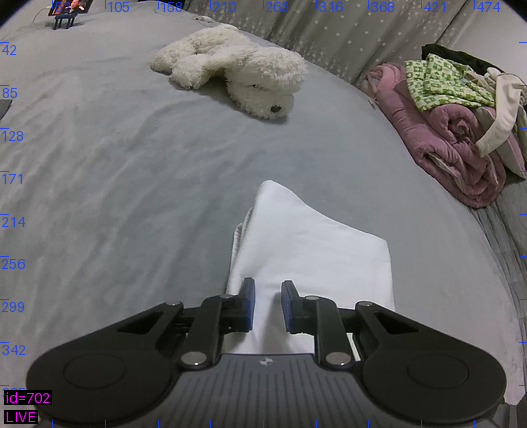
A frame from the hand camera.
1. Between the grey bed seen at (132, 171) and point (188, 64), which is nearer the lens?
grey bed seen at (132, 171)
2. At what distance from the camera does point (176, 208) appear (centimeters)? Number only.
19.0
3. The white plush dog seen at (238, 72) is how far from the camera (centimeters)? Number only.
31.2
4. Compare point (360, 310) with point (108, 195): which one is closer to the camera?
point (360, 310)
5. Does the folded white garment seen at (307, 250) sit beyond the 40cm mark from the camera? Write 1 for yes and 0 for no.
0
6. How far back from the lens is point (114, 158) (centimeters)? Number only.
18.8
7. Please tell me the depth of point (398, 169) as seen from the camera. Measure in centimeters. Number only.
53.5
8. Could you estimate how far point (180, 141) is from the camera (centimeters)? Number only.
24.0
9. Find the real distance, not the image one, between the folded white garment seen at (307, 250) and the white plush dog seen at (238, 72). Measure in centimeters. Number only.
28.6
